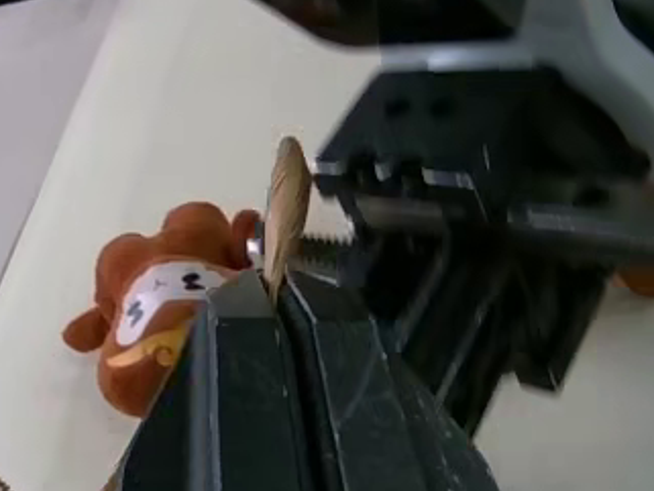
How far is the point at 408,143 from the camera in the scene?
0.152 meters

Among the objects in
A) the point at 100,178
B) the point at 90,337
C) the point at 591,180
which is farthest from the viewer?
the point at 100,178

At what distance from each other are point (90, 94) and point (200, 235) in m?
0.265

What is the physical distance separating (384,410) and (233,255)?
255 millimetres

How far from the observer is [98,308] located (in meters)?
0.325

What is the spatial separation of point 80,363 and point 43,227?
0.388 feet

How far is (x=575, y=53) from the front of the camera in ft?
0.507

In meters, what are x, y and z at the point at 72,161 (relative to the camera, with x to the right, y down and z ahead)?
(-0.154, -0.051, 0.474)

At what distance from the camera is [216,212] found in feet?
1.093

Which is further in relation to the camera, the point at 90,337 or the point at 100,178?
the point at 100,178

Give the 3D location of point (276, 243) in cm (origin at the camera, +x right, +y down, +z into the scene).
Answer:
(-0.6, 0.0, 10.1)

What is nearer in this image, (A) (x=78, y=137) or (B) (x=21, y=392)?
(B) (x=21, y=392)

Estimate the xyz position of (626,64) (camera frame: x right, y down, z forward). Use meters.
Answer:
(0.054, -0.033, 0.158)

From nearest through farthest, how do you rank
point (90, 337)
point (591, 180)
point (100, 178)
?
1. point (591, 180)
2. point (90, 337)
3. point (100, 178)

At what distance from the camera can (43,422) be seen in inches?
12.28

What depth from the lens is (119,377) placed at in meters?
0.276

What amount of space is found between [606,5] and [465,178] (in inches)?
1.75

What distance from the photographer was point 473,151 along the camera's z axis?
0.469ft

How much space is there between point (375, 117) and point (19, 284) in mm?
284

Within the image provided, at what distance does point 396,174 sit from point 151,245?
18.5 centimetres

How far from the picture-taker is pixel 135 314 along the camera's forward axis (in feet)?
0.923

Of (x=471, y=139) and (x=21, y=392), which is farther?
(x=21, y=392)

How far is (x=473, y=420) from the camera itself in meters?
0.145
